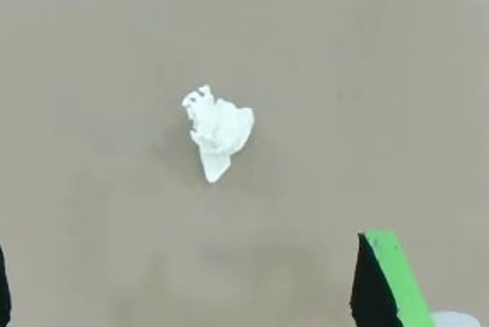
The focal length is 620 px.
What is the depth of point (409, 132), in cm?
46.7
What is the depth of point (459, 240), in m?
0.435
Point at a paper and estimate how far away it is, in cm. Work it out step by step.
Pixel: (221, 124)
Endpoints: (207, 86), (233, 155)
Size in the image = √((233 - 207)² + (155 - 86)²) = 74 px
Physical size ≈ 5.4 cm
Distance = focal length · physical size / size in the image = 620 · 5.4 / 74 = 45.2 cm
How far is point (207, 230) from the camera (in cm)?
45.4
